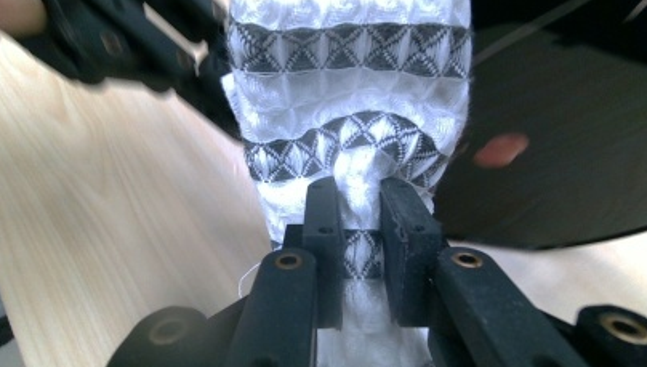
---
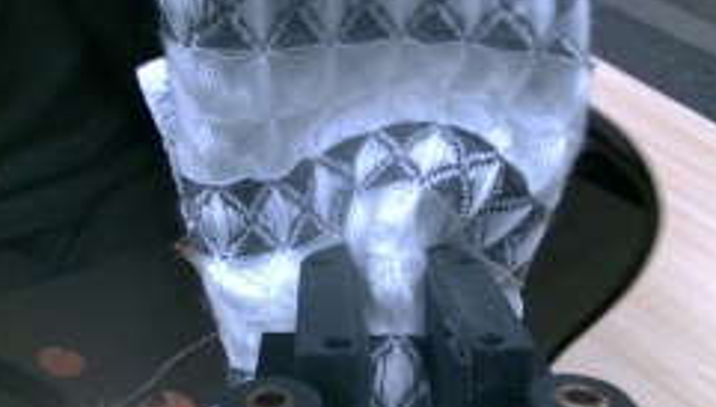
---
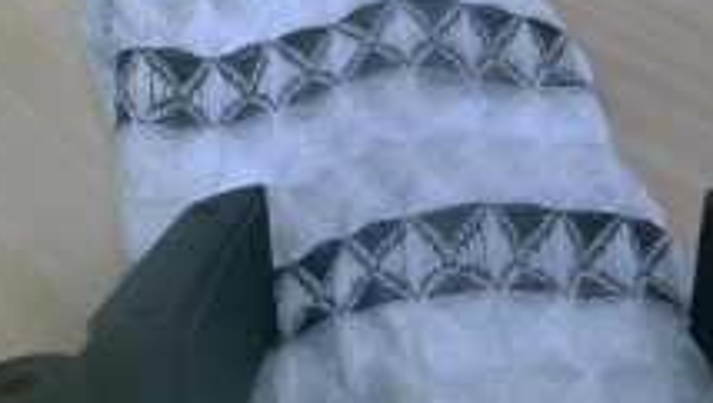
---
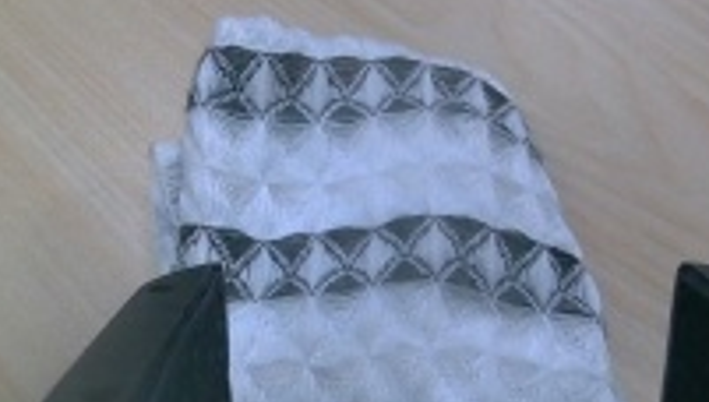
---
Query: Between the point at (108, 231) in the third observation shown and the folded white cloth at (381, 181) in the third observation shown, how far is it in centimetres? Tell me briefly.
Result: Roughly 5.5 cm in a straight line.
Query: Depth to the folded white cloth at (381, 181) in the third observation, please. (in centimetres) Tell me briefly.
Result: Close to 9.3 cm.
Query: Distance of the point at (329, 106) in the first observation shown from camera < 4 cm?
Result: No
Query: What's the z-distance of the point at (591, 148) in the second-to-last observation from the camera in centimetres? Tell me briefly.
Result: About 9.7 cm.
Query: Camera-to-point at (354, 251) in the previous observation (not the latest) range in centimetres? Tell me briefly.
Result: Close to 8.8 cm.
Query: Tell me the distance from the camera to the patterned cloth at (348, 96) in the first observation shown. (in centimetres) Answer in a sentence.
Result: The depth is 9.5 cm.
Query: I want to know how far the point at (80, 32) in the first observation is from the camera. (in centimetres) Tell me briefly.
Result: Approximately 9.8 cm.
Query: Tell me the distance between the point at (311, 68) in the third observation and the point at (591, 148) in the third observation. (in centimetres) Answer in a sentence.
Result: It's about 4.1 cm.
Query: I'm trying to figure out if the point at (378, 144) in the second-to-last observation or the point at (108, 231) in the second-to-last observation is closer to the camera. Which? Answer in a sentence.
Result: The point at (378, 144) in the second-to-last observation is nearer the lens.
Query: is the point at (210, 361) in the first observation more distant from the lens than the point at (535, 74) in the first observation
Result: No
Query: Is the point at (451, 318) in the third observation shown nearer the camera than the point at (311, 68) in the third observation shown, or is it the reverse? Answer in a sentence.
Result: The point at (451, 318) in the third observation shown is closest.
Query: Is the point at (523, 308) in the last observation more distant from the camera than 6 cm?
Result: Yes
